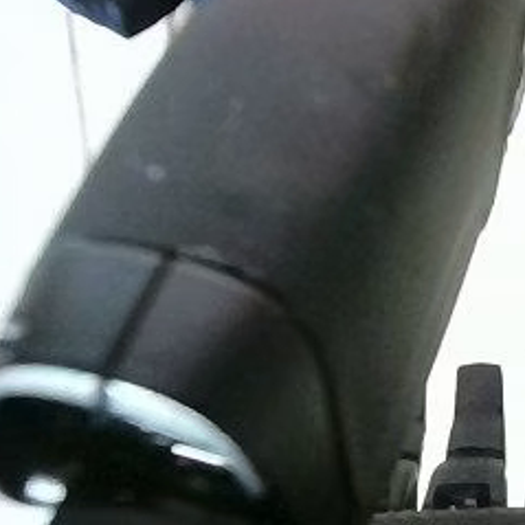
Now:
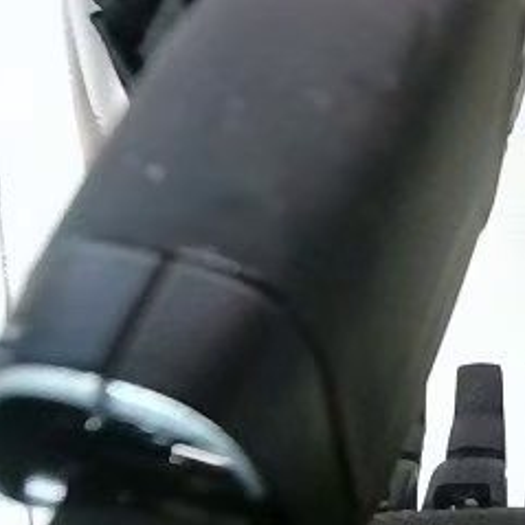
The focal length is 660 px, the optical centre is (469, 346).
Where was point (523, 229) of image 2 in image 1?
out of view
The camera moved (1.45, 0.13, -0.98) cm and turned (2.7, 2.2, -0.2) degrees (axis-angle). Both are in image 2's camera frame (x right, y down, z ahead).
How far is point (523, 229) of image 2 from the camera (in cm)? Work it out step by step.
Match in image 1: out of view, so can't triangulate
Depth ≈ 32.9 cm
